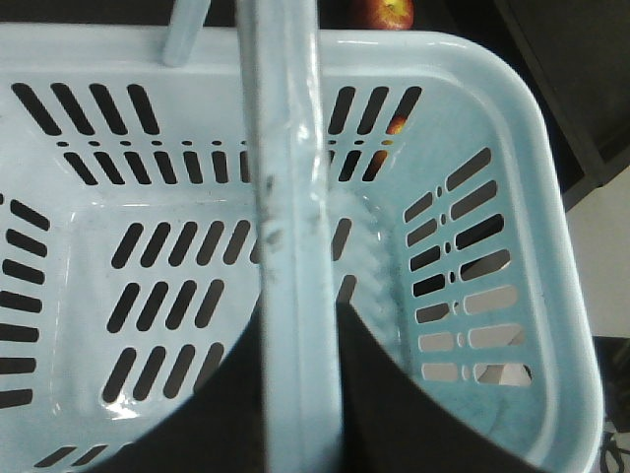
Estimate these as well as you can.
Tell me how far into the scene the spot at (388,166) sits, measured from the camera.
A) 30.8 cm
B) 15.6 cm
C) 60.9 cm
A)
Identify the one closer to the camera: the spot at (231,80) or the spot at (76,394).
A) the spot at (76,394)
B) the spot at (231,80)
B)
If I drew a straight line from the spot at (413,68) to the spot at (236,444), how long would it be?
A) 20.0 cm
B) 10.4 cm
A)
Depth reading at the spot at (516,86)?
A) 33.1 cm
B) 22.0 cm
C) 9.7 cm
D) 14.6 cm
B)
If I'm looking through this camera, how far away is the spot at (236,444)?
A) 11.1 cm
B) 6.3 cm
B)
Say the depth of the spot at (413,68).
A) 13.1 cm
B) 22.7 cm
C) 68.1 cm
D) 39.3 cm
B)
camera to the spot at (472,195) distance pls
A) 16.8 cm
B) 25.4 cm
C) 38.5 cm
B)
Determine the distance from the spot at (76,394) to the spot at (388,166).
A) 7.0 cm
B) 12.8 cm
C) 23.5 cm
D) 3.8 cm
C)
